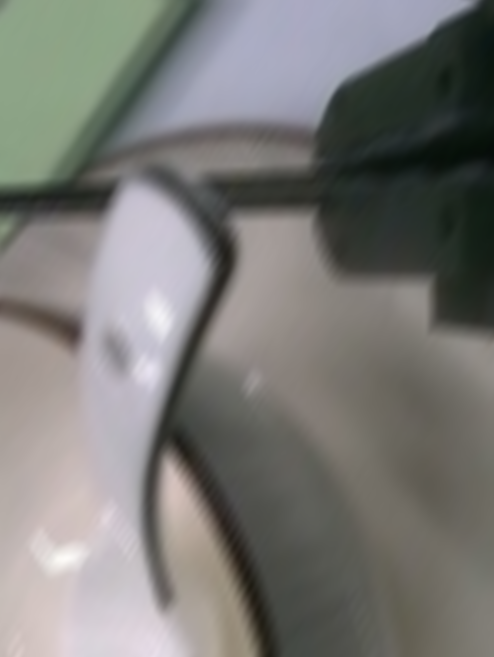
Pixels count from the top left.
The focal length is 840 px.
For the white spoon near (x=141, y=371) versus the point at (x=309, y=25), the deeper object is the point at (x=309, y=25).
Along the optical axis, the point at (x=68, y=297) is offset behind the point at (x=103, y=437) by 8.4 centimetres.
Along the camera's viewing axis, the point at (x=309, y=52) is 18.1 centimetres out.
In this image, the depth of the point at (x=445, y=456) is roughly 15.4 centimetres.
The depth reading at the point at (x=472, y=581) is 15.0 centimetres.
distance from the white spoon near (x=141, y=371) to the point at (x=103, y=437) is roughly 1.7 centimetres
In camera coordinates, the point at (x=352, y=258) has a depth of 9.6 centimetres.
